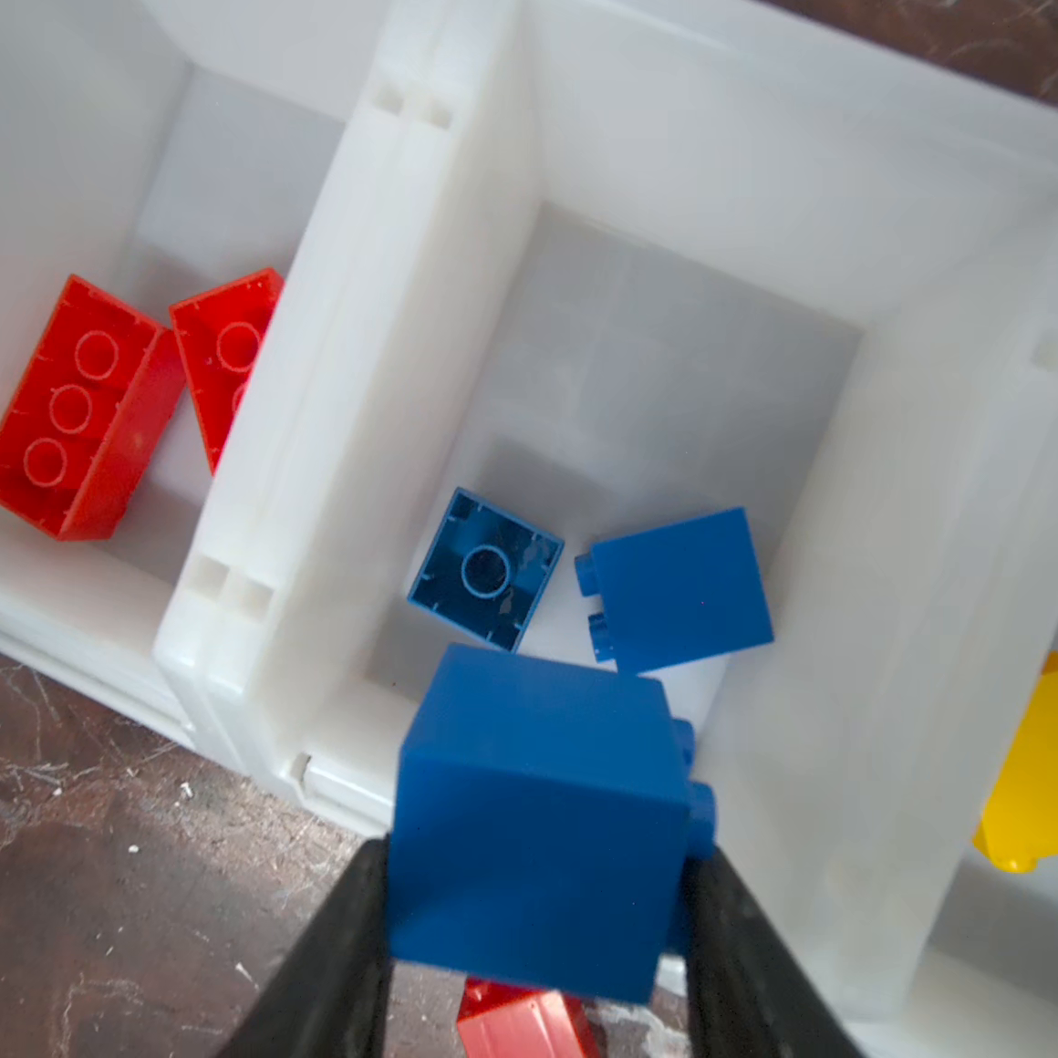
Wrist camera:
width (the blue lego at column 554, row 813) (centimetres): 4.3
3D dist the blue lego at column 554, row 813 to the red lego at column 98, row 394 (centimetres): 17.2
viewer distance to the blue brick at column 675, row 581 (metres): 0.149
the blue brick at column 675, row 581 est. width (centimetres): 4.0
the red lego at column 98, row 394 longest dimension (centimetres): 6.3
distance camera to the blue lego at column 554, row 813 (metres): 0.081
